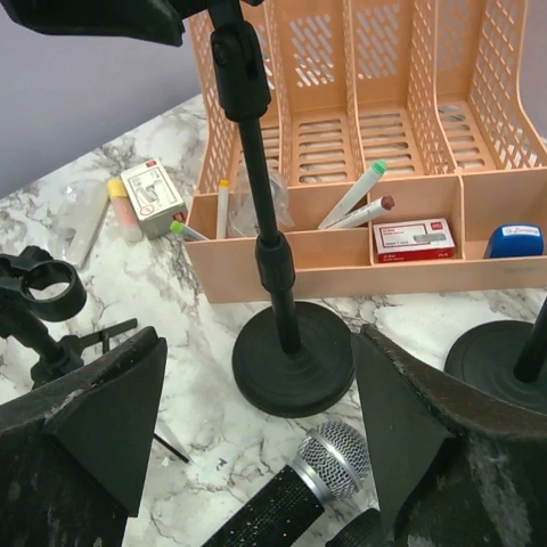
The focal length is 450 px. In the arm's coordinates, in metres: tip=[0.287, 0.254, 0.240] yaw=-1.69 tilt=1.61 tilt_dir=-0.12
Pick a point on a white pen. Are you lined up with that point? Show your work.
White pen: at (376, 171)
Where the gripper would land, going straight down: (302, 502)
Gap right in the image ≈ 0.079 m
Gap up in the image ≈ 0.232 m
Image right, in the arm's axes = (cos(yaw), sin(yaw)) = (cos(-1.69), sin(-1.69)) = (-0.119, -0.993)
Image up, in the arm's axes = (-sin(yaw), cos(yaw)) = (0.993, -0.119)
Move = gap right * image right + gap up * image up = 0.079 * (-0.119, -0.993) + 0.232 * (0.993, -0.119) = (0.221, -0.106) m
New position = tip + move = (0.287, 0.254) + (0.221, -0.106) = (0.508, 0.148) m
Distance to move = sqrt(0.221^2 + (-0.106)^2) = 0.245 m
Lined up (within 0.02 m)? 0.245 >= 0.02, so no
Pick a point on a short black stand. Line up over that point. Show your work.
Short black stand: at (292, 352)
Where the gripper would land, going straight down: (302, 502)
Gap right in the image ≈ -0.005 m
Gap up in the image ≈ 0.123 m
Image right, in the arm's axes = (cos(yaw), sin(yaw)) = (cos(-1.69), sin(-1.69)) = (-0.119, -0.993)
Image up, in the arm's axes = (-sin(yaw), cos(yaw)) = (0.993, -0.119)
Move = gap right * image right + gap up * image up = -0.005 * (-0.119, -0.993) + 0.123 * (0.993, -0.119) = (0.123, -0.010) m
New position = tip + move = (0.287, 0.254) + (0.123, -0.010) = (0.410, 0.244) m
Distance to move = sqrt(0.123^2 + (-0.010)^2) = 0.123 m
Lined up already (within 0.02 m)? 0.123 >= 0.02, so no
